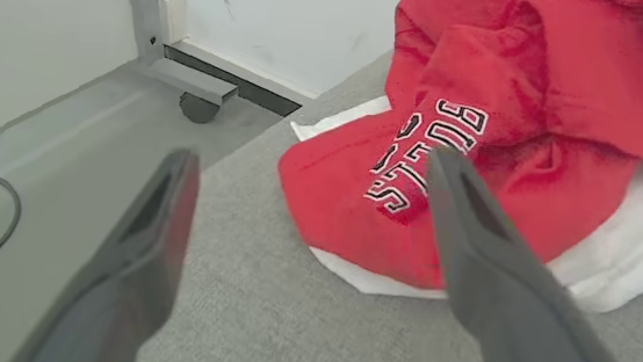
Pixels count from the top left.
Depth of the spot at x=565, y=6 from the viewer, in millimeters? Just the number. 265
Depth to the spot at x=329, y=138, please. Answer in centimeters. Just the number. 29.3
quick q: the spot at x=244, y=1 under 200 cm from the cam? yes
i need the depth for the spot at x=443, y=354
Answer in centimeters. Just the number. 23.5
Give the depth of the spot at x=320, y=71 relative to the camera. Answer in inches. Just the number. 34.4
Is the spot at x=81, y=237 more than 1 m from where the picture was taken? no
